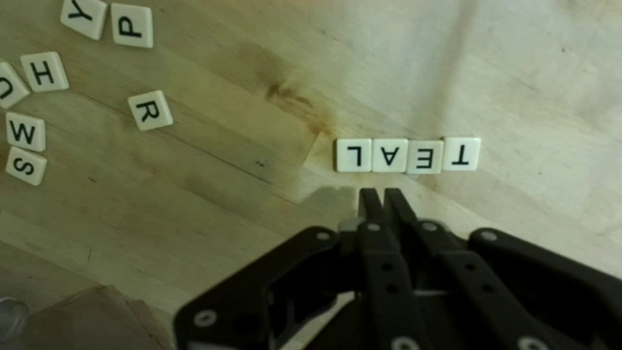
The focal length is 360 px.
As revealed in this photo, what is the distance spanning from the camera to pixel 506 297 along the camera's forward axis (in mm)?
84

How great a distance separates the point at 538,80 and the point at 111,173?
0.238 m

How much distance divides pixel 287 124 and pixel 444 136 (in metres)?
0.085

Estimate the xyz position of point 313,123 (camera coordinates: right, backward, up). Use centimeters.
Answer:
(0.0, -19.2, 2.9)

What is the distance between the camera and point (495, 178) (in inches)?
7.79

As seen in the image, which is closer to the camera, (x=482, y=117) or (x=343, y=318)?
(x=343, y=318)

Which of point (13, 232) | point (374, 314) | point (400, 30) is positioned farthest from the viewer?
point (13, 232)

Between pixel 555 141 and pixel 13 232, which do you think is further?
pixel 13 232

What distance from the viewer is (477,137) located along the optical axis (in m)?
0.189

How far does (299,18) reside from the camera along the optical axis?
17.4cm

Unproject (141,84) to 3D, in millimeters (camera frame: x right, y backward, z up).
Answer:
(-91, -190, 49)

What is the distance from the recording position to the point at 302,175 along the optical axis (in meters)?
0.204

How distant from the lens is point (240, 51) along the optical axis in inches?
7.12

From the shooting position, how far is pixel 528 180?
197 mm

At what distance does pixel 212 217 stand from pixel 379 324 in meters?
0.162

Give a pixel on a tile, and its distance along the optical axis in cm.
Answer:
[390, 155], 19.3 cm

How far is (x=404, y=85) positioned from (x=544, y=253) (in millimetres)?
104

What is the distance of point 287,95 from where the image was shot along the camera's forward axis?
0.615 ft
